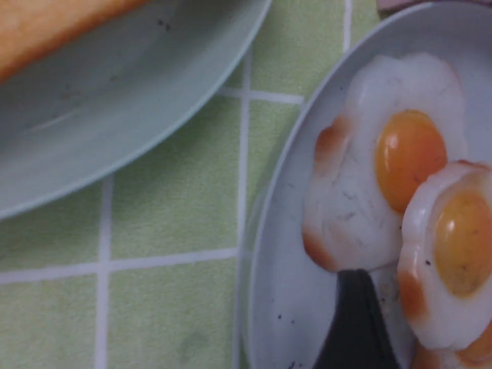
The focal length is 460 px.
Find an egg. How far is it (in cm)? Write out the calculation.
Location: (392, 139)
Opposite edges: (325, 129), (418, 185)
Size in the image = √((418 - 325)² + (185 - 129)²) = 109 px
Real size ≈ 4.2 cm
Distance from the camera = focal length × real size / size in the image = 460 × 4.2 / 109 = 17.7 cm
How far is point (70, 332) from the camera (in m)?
0.126
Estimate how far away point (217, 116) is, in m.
0.151
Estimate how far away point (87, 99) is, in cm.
12.4
